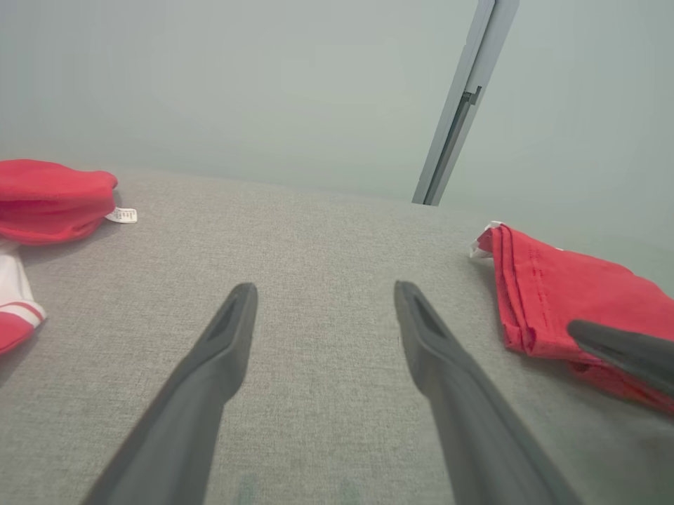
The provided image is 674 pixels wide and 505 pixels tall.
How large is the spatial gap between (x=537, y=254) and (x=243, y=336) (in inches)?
10.78

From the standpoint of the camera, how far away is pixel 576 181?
79.5 centimetres

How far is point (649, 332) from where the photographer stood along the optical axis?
0.236 meters

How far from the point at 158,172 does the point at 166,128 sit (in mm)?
290

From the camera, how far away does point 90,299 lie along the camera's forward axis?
0.218 m

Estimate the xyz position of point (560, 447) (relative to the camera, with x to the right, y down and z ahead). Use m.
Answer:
(0.132, 0.116, 0.196)

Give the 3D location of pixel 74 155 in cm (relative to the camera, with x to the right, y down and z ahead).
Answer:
(-50.6, -18.8, 65.2)

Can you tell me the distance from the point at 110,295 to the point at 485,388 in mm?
239

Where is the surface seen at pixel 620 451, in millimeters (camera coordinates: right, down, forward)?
(174, 122, 200)

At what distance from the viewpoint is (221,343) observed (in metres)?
0.079

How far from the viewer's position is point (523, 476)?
5.1cm

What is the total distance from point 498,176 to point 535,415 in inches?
26.72

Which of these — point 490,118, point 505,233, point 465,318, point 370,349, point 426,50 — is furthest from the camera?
point 490,118

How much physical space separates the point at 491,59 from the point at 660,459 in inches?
26.45

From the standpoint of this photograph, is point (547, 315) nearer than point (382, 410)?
No

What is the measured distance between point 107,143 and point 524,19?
0.798 m

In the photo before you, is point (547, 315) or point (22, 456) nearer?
point (22, 456)

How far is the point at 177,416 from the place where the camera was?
6.2cm

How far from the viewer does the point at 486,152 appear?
0.752 meters

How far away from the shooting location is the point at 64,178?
0.898 ft

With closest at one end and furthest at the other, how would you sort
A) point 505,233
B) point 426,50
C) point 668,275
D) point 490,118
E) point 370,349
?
point 370,349 → point 505,233 → point 668,275 → point 426,50 → point 490,118

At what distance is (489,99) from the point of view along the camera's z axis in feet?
2.266

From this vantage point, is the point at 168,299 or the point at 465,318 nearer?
the point at 168,299
